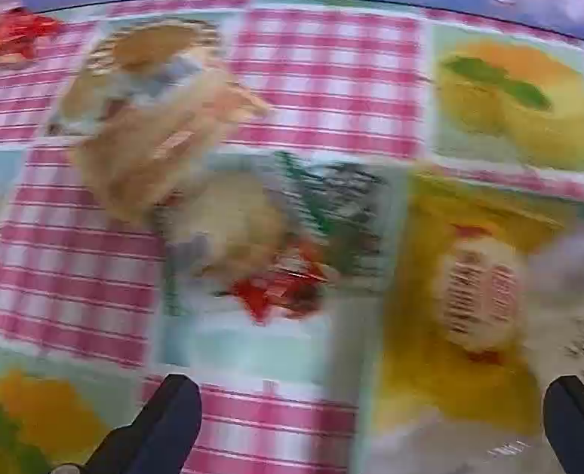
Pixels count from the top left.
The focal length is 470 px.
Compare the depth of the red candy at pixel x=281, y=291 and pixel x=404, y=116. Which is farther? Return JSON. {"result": "pixel x=404, y=116"}
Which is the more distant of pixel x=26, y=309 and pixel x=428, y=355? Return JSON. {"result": "pixel x=26, y=309"}
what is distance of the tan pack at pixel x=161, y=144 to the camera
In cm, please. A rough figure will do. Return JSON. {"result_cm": 22}
